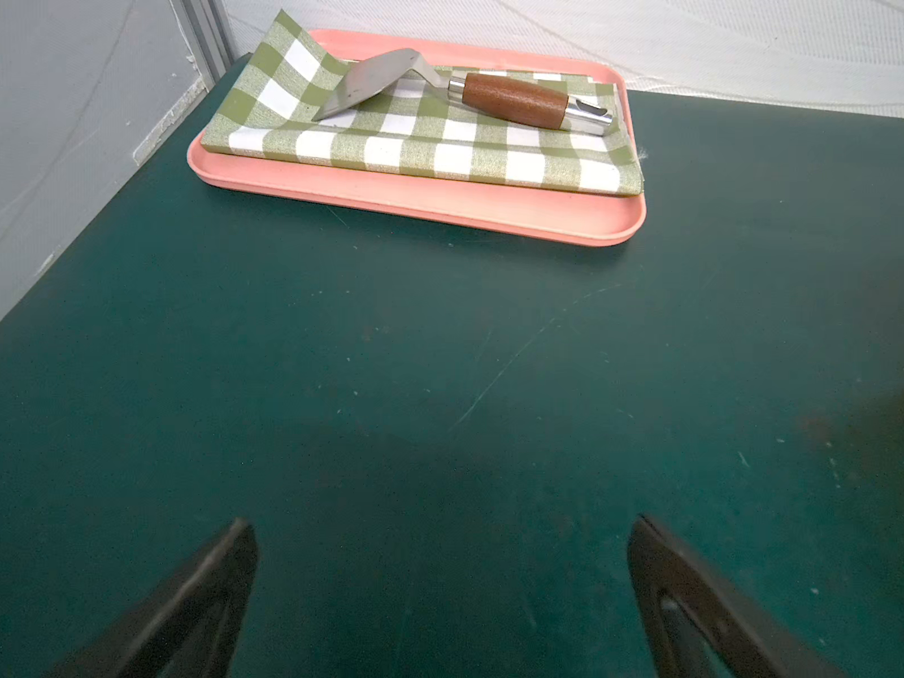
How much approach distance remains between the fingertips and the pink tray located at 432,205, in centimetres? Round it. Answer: 18
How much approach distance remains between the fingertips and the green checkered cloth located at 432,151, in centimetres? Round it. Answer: 20
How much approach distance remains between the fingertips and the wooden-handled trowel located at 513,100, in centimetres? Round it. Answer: 26
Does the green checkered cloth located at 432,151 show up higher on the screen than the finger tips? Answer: yes
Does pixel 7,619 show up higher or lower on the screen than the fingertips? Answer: lower
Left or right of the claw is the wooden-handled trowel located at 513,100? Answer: right
